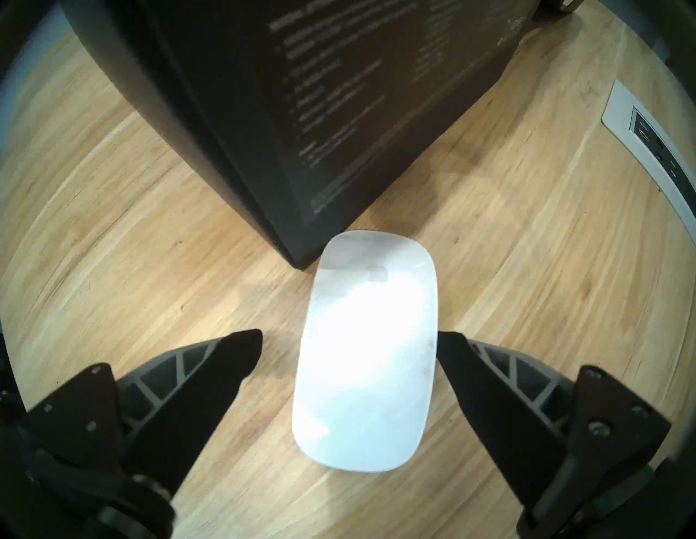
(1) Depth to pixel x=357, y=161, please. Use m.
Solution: about 0.09 m
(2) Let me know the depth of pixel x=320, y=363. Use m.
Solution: about 0.11 m
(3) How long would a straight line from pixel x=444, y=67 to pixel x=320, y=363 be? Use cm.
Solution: about 12 cm
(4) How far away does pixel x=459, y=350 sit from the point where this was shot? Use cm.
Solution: about 9 cm
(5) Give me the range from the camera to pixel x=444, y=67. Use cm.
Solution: about 9 cm
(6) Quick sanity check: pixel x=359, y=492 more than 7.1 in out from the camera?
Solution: no
